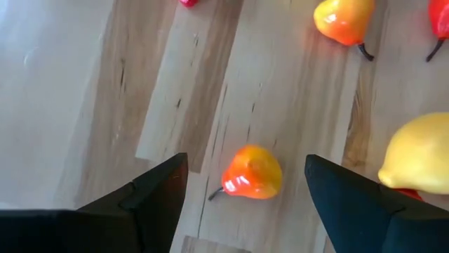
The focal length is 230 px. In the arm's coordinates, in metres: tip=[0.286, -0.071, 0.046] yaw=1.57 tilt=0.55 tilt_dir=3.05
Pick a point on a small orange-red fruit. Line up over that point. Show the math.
Small orange-red fruit: pixel (252, 172)
Going straight down, the gripper lands at: (243, 168)
Gap right in the picture ≈ 0.005 m
Gap up in the picture ≈ -0.002 m
Picture right, in the arm's axes = (cos(yaw), sin(yaw)) = (cos(1.57), sin(1.57)) = (0.001, 1.000)
Picture up, in the arm's axes = (-sin(yaw), cos(yaw)) = (-1.000, 0.001)
Move = gap right * picture right + gap up * picture up = 0.005 * (0.001, 1.000) + (-0.002) * (-1.000, 0.001) = (0.002, 0.005) m
Target = tip + move = (0.286, -0.071) + (0.002, 0.005) = (0.288, -0.066) m
Distance to move = sqrt(0.002^2 + 0.005^2) = 0.005 m
Already lined up (within 0.02 m)? 0.005 < 0.02, so yes
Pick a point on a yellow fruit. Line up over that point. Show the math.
Yellow fruit: pixel (421, 154)
Going straight down, the gripper lands at: (243, 168)
Gap right in the picture ≈ 0.091 m
Gap up in the picture ≈ 0.006 m
Picture right, in the arm's axes = (cos(yaw), sin(yaw)) = (cos(1.57), sin(1.57)) = (0.001, 1.000)
Picture up, in the arm's axes = (-sin(yaw), cos(yaw)) = (-1.000, 0.001)
Move = gap right * picture right + gap up * picture up = 0.091 * (0.001, 1.000) + 0.006 * (-1.000, 0.001) = (-0.006, 0.091) m
Target = tip + move = (0.286, -0.071) + (-0.006, 0.091) = (0.280, 0.020) m
Distance to move = sqrt((-0.006)^2 + 0.091^2) = 0.091 m
Already lined up (within 0.02 m)? 0.091 >= 0.02, so no
